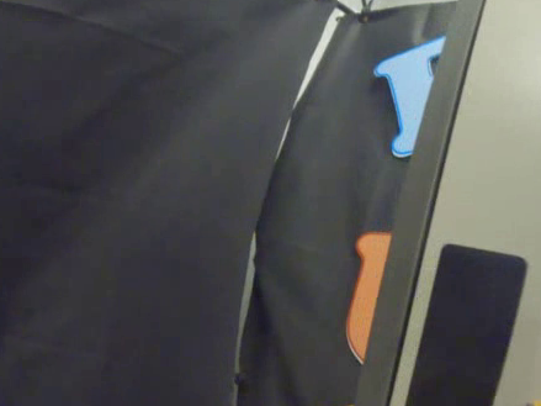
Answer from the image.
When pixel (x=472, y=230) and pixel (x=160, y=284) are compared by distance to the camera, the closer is pixel (x=472, y=230).
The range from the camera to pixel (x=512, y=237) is 136 mm.
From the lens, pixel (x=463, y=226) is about 151 mm away.
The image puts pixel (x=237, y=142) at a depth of 644 mm.
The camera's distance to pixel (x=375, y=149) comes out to 578 mm.
